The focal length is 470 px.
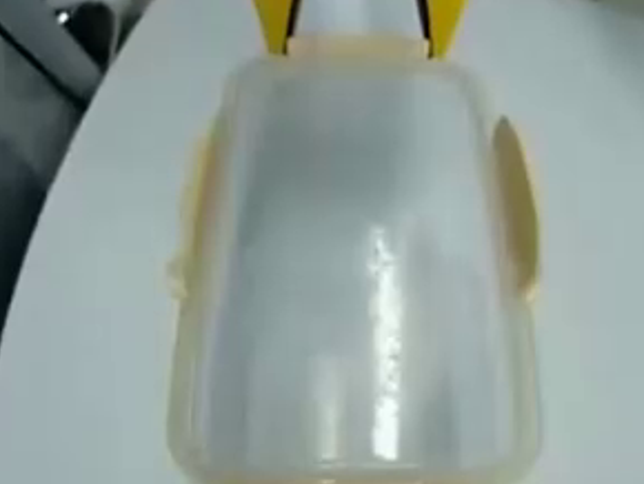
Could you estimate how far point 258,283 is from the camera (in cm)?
18.3

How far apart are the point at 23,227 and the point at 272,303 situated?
23.2 cm

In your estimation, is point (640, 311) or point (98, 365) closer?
point (98, 365)

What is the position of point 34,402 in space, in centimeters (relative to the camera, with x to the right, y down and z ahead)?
(-16.0, 8.3, 21.3)

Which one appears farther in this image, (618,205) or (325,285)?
(618,205)

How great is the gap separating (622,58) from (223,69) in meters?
0.406

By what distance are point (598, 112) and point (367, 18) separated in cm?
22.0

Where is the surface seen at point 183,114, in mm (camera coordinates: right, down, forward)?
(-100, -94, 322)

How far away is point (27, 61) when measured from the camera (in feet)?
0.929

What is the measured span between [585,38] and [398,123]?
1.191 feet

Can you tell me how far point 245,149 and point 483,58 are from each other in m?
0.264

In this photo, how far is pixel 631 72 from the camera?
0.394 m

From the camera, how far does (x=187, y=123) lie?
0.317 metres

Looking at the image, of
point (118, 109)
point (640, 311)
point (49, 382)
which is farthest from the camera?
point (118, 109)

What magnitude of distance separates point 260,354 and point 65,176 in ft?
0.721

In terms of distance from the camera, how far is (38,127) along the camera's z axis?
302 millimetres

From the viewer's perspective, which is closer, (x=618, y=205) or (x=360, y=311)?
(x=360, y=311)

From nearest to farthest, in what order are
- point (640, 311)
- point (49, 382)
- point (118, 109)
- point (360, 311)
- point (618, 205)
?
point (360, 311) < point (49, 382) < point (640, 311) < point (618, 205) < point (118, 109)

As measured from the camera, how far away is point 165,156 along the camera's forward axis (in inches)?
11.84

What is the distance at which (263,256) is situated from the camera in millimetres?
188

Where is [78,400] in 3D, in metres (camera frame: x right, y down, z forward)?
(-0.130, 0.080, 0.215)

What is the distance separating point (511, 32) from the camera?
403 mm

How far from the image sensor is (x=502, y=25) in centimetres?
40.8
